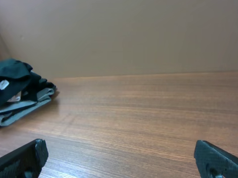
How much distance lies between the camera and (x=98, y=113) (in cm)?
47.2

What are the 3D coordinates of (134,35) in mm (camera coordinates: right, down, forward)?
(59, -196, 583)

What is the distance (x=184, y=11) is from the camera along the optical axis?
484 millimetres

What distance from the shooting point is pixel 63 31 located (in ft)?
2.276

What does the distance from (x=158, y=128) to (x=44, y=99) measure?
0.454 metres

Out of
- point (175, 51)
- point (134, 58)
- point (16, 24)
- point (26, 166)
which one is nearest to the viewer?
point (26, 166)

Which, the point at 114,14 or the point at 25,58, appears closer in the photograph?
the point at 114,14

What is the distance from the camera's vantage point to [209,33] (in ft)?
1.604

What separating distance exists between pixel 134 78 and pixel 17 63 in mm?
419

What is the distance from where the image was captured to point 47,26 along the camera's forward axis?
2.340ft

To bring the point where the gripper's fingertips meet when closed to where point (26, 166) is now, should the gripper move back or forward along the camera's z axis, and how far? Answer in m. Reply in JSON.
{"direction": "back", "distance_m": 0.017}

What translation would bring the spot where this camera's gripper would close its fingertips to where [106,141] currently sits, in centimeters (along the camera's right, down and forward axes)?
(-2.9, 8.4, 26.7)

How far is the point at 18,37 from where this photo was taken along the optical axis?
2.685 ft

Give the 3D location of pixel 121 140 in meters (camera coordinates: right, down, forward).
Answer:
(0.006, 0.114, 0.354)

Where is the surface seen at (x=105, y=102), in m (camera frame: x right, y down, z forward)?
(-0.042, 0.044, 0.520)

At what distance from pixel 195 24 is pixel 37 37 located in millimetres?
692

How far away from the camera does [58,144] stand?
1.277 ft

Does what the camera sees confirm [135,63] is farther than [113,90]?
Yes

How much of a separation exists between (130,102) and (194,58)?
0.892 feet

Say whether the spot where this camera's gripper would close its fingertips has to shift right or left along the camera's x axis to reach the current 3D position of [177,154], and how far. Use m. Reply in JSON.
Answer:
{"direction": "right", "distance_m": 0.106}

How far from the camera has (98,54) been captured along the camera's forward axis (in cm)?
68.7

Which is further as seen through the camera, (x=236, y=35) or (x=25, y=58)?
(x=25, y=58)

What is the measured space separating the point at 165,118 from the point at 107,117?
157mm

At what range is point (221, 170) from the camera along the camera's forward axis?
0.073 metres

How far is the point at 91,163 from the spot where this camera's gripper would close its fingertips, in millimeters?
254

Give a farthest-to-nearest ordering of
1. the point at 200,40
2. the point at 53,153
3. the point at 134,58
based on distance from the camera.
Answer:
the point at 134,58 → the point at 200,40 → the point at 53,153

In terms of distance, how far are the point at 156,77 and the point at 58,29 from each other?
0.470 meters
